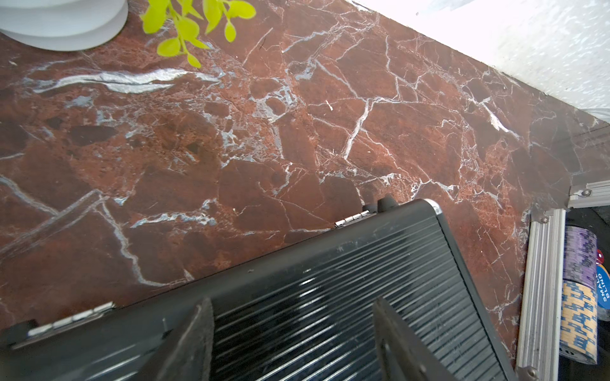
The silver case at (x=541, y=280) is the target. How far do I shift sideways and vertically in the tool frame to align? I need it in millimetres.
The gripper should go 281 mm to the right and 116 mm down.
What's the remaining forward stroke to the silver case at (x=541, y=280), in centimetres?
About 11.7 cm along the axis.
